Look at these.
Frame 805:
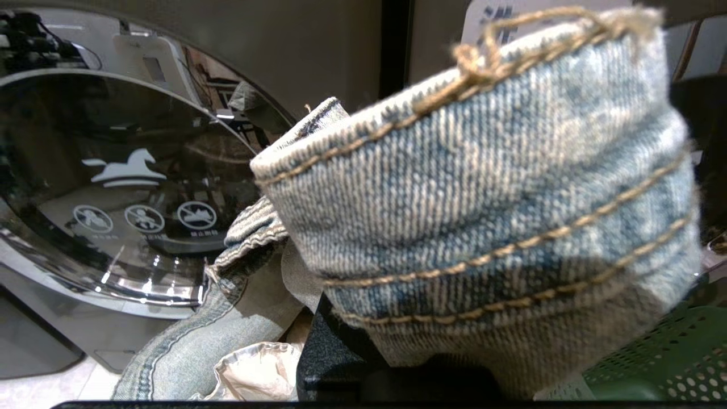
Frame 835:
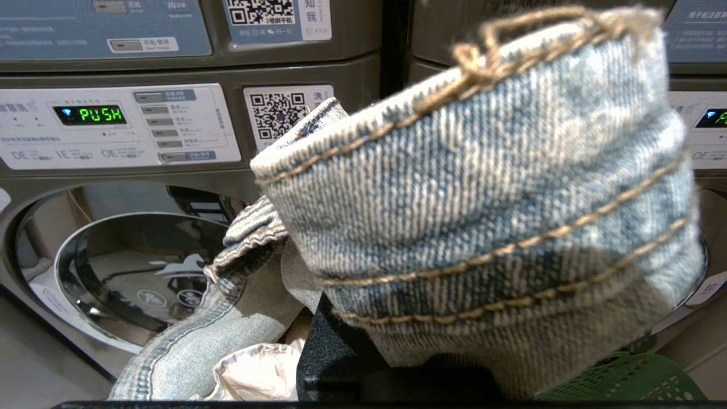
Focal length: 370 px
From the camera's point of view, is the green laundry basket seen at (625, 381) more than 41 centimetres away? Yes
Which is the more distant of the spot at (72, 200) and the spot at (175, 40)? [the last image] spot at (72, 200)
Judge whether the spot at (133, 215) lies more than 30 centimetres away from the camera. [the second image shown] Yes
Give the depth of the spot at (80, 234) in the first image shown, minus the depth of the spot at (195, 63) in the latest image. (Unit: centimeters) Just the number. 17
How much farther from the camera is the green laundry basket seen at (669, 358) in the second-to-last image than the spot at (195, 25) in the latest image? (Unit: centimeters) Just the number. 46
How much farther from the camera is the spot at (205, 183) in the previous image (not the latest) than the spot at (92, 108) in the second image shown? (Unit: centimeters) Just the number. 10
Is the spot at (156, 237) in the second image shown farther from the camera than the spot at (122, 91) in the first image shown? Yes
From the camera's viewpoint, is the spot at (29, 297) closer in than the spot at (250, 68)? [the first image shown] No
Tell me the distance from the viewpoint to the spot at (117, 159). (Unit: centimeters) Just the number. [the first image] 47
